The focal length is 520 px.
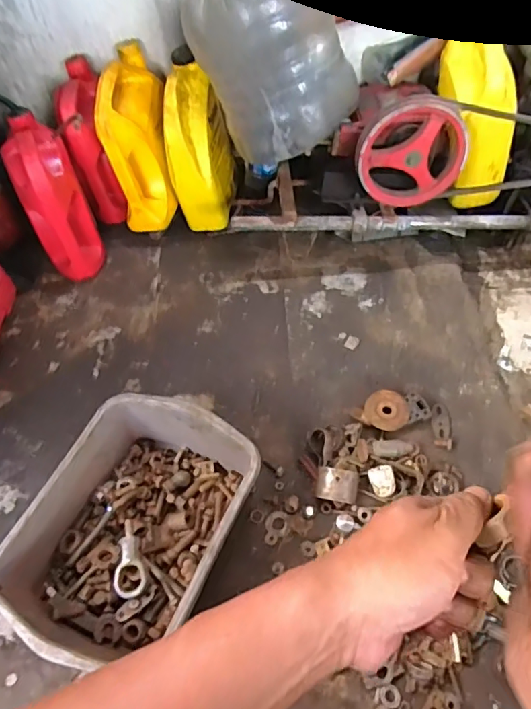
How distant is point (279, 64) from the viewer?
2.607ft

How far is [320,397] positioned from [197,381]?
0.22m

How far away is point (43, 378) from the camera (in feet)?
3.05

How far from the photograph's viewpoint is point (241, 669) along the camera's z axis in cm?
23.1

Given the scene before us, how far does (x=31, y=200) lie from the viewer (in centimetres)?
88.8

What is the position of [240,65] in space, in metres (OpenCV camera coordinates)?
(-0.038, -0.435, 0.786)

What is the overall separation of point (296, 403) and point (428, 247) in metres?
0.43

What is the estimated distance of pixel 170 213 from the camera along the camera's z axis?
1065mm

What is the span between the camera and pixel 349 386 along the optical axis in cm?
90.6

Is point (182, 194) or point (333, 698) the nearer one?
point (333, 698)

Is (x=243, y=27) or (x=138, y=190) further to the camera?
(x=138, y=190)

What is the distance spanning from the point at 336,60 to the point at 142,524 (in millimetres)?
776

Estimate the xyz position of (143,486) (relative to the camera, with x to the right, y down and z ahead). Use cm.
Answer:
(-18.3, 19.8, 78.4)

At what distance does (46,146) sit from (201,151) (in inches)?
10.50

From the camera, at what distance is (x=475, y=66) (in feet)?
2.67

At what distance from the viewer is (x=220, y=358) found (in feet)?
3.11

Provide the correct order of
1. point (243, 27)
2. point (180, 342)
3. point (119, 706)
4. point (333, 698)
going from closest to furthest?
point (119, 706)
point (333, 698)
point (243, 27)
point (180, 342)

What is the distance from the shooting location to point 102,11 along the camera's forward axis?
35.42 inches

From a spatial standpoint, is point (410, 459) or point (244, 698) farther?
point (410, 459)

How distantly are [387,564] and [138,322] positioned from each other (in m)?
0.83

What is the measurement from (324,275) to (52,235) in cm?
51.9

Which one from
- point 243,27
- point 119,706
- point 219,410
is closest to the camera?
point 119,706

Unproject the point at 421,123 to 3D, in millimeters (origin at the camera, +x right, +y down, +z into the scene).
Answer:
(250, -370, 834)
